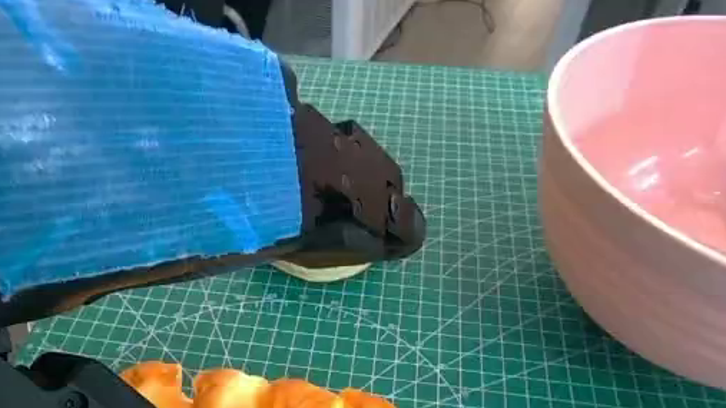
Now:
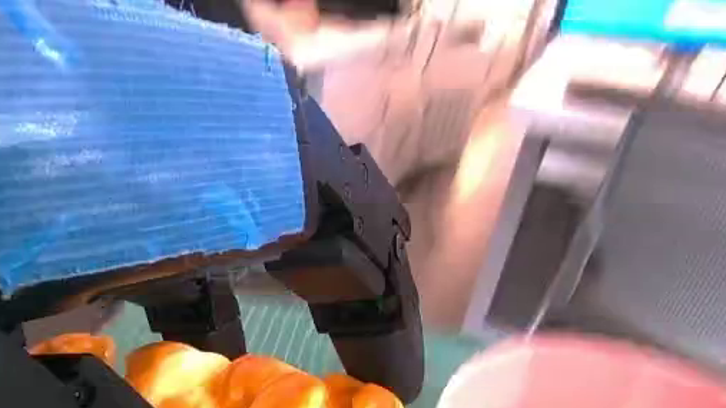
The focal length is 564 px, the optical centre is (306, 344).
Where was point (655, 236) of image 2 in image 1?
out of view
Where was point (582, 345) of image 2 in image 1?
[712, 13]
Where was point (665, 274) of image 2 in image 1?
out of view
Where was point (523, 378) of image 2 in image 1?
[640, 62]
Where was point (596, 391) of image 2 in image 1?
[725, 70]
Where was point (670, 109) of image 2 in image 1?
out of view
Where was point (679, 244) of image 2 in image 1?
out of view
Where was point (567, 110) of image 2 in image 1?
out of view
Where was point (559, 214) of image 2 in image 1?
out of view
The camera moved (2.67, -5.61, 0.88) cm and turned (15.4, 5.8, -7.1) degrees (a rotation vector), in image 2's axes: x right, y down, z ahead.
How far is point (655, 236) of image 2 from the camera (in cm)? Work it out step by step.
In image 1: out of view, so can't triangulate
Depth by eye ≈ 90.9 cm
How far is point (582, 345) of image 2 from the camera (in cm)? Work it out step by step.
In image 1: (712, 13)
Lens distortion: small
Corrected for the turn = (712, 13) rotated by (-15.4, -5.8, 7.1) degrees = (621, 245)
Disparity in y = 245 − 345 = -100 px
Pixels from centre = 245 − 344 = -99 px
Depth = (focal length × move down − pixels from centre × move ahead) / disparity = (564 × (-5.61) − (-99) × 0.88) / (-100) = (-3164.04 − (-87.12)) / (-100) = -3076.92 / (-100) = 30.8 cm
